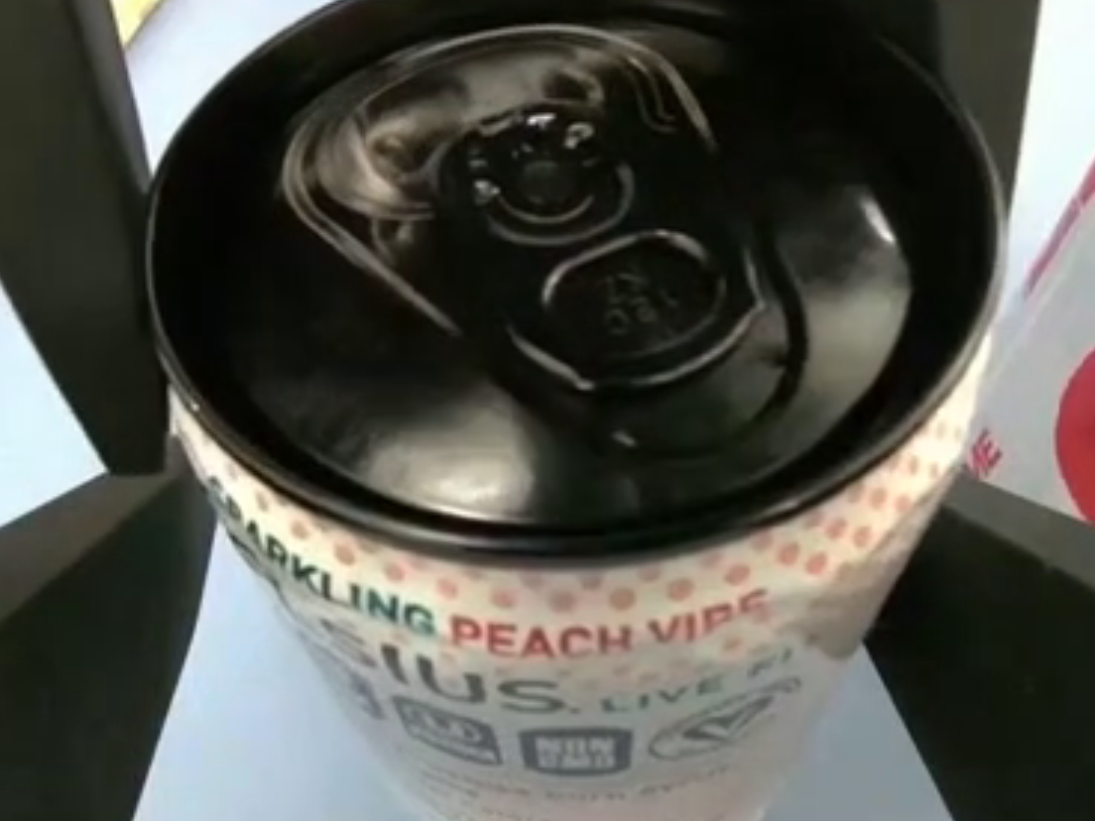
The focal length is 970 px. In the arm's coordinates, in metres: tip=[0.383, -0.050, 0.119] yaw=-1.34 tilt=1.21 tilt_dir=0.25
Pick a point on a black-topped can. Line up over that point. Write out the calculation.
Black-topped can: at (572, 251)
Spot straight below the gripper: (515, 477)
Gap right in the picture ≈ 0.004 m
Gap up in the picture ≈ -0.011 m (measured in the arm's xy plane; from this camera angle, the point appears above the landing spot)
Picture right, in the arm's axes = (cos(yaw), sin(yaw)) = (cos(-1.34), sin(-1.34)) = (0.229, -0.973)
Picture up, in the arm's axes = (-sin(yaw), cos(yaw)) = (0.973, 0.229)
Move = gap right × picture right + gap up × picture up = 0.004 × (0.229, -0.973) + (-0.011) × (0.973, 0.229) = (-0.010, -0.006) m
Target = tip + move = (0.383, -0.050) + (-0.010, -0.006) = (0.373, -0.056) m
Length of the move = √((-0.010)² + (-0.006)²) = 0.012 m
Already lined up (within 0.02 m)? 0.012 < 0.02, so yes
